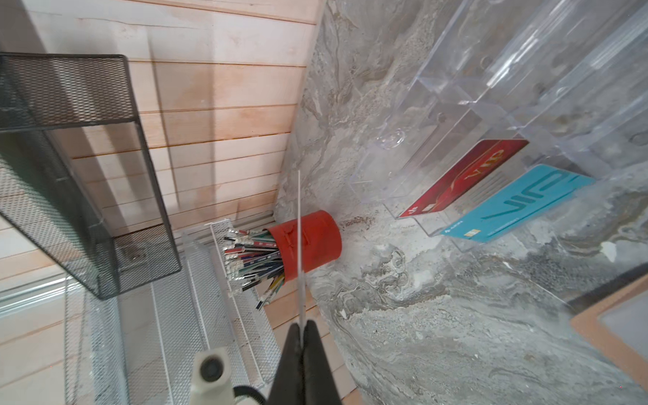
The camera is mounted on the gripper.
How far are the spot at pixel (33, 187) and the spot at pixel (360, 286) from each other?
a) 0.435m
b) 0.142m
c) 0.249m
a) 0.435m
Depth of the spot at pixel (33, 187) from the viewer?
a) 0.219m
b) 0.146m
a) 0.219m
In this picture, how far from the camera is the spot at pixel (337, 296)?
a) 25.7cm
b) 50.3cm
b) 50.3cm
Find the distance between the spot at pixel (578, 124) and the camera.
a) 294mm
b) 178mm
b) 178mm
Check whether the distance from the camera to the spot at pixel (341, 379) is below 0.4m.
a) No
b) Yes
a) No
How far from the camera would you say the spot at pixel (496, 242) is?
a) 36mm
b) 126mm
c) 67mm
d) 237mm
d) 237mm
